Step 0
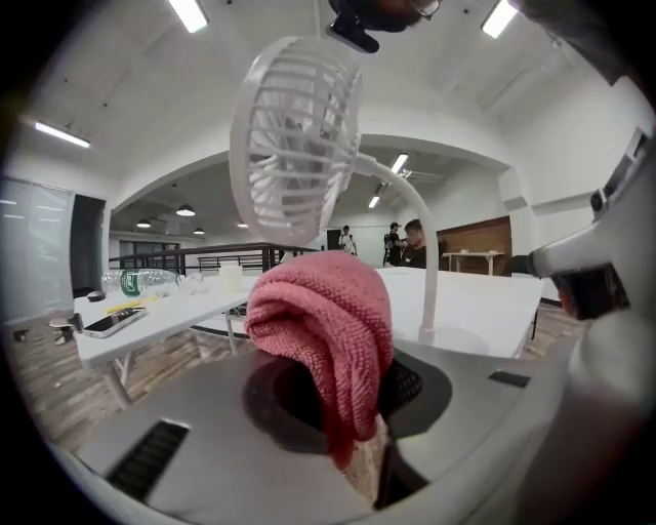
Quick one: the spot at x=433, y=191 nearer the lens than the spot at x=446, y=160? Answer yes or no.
no
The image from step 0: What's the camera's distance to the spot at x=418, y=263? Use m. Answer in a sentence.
From where the picture was taken, the spot at x=418, y=263 is about 1.36 metres away.
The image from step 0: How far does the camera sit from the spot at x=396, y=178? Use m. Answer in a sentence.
The camera sees the spot at x=396, y=178 at a depth of 0.11 metres.
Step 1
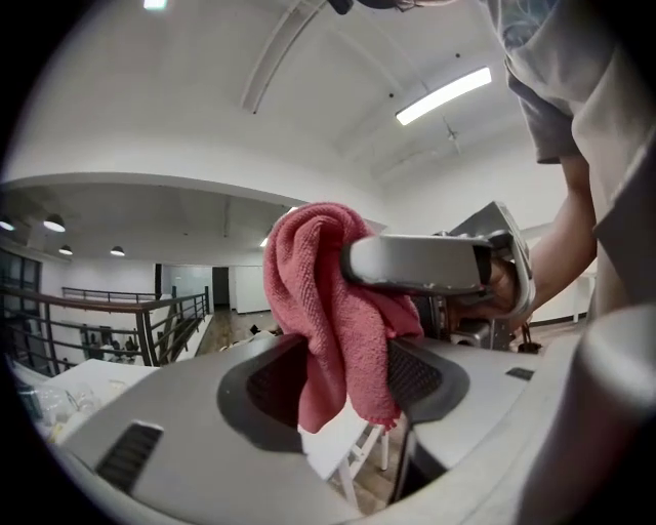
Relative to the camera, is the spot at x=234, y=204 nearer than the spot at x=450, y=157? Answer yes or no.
no
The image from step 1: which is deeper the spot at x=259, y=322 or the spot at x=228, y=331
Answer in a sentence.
Checking the spot at x=259, y=322 against the spot at x=228, y=331, the farther from the camera turns out to be the spot at x=259, y=322.
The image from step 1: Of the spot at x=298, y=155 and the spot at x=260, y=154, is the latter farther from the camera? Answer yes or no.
no
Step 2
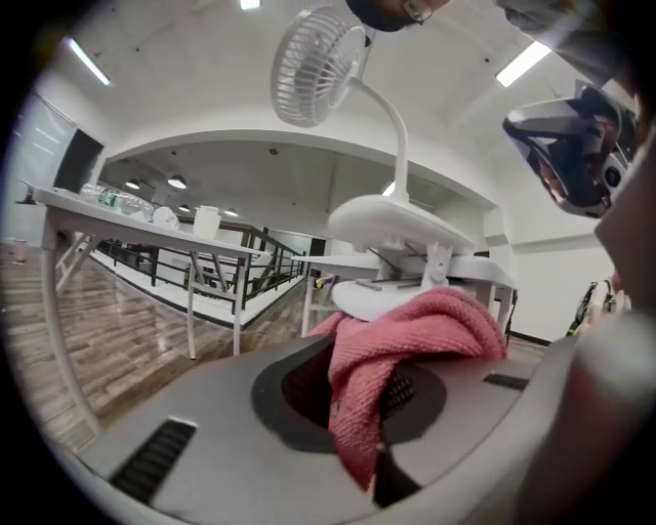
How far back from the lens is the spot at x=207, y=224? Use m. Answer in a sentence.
The distance from the camera to the spot at x=207, y=224 is 0.36 metres.
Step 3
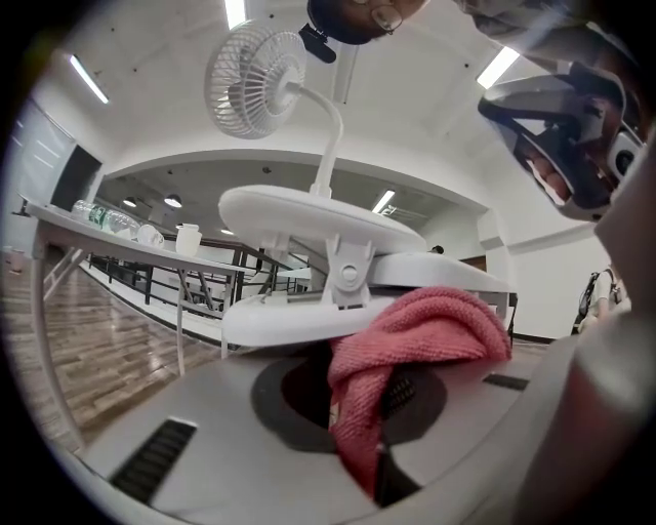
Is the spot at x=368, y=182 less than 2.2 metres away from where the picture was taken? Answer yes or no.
no
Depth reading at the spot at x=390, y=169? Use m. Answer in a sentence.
Seen from the camera, the spot at x=390, y=169 lies at a depth of 1.66 metres.
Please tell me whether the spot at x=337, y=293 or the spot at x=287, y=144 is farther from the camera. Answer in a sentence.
Of the spot at x=337, y=293 and the spot at x=287, y=144, the one sitting further away is the spot at x=287, y=144.
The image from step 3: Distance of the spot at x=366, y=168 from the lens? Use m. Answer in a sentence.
Along the camera's viewing axis, the spot at x=366, y=168 is 1.71 metres out.
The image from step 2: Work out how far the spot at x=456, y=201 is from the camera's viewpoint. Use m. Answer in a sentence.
The spot at x=456, y=201 sits 2.97 metres from the camera.
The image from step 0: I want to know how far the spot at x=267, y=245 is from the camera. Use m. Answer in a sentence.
The scene depth at the spot at x=267, y=245 is 1.43 metres.
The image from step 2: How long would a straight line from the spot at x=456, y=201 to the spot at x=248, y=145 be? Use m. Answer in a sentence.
The direct distance between the spot at x=456, y=201 and the spot at x=248, y=145 works out to 5.01 metres.
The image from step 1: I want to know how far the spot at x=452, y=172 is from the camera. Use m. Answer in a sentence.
The scene depth at the spot at x=452, y=172 is 2.10 metres.
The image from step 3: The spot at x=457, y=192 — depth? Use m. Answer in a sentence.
The depth of the spot at x=457, y=192 is 1.79 metres.
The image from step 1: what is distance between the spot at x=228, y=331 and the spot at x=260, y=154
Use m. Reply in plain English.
Straight-line distance, the spot at x=228, y=331 to the spot at x=260, y=154: 4.02 metres.
